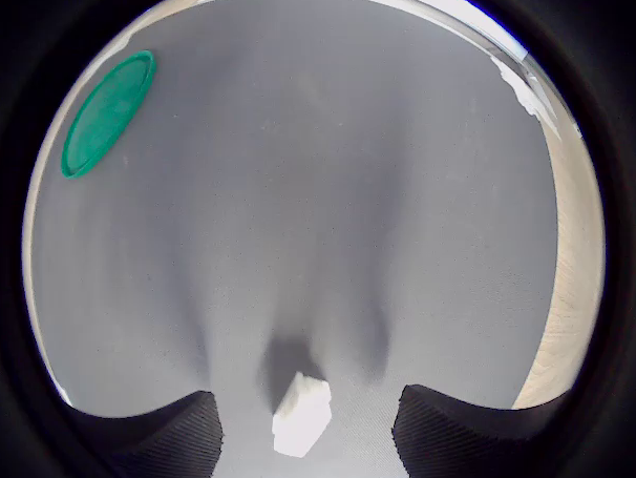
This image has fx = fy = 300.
- Distance (the spot at (x=462, y=99), the spot at (x=213, y=66)) (cm): 11
- depth at the spot at (x=174, y=186) (cm): 9
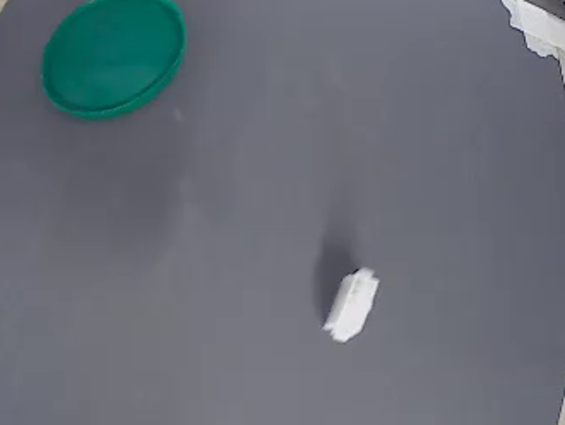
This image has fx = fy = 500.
- Distance (the green lid at (x=113, y=52), the white terminal at (x=348, y=304)) (cm): 18
- depth at the spot at (x=427, y=268) (cm): 22
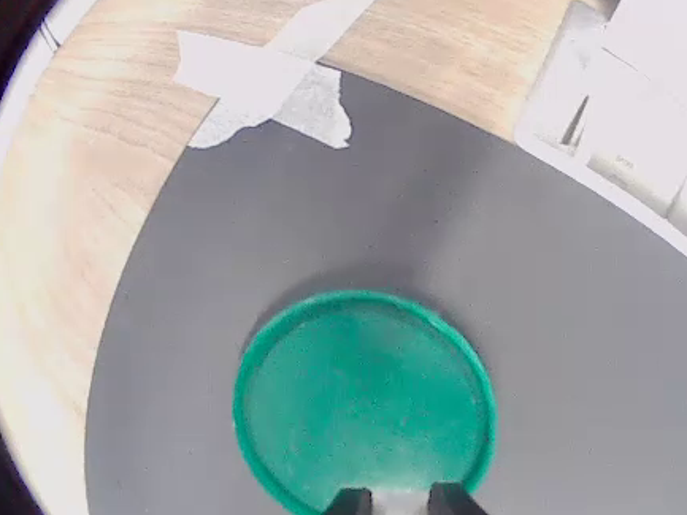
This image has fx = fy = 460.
- Distance (the spot at (x=549, y=186), the spot at (x=357, y=146)) (cm): 7
- depth at the spot at (x=357, y=146) (cm): 16
